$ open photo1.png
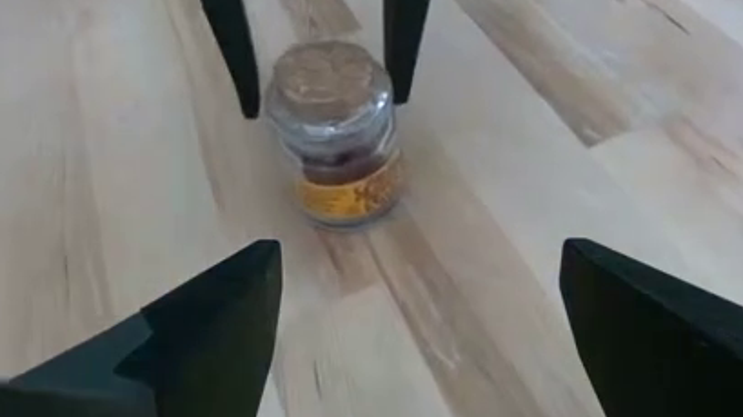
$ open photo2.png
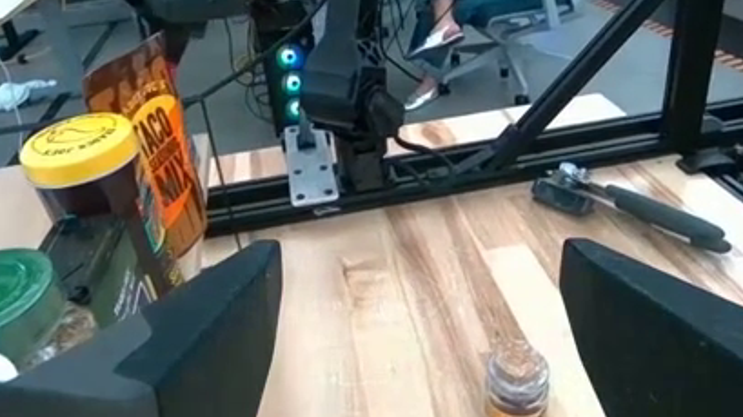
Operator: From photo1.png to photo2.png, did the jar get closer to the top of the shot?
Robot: No.
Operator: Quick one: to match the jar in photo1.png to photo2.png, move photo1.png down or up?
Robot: Down.
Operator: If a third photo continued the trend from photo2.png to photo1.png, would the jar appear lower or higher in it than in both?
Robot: Higher.
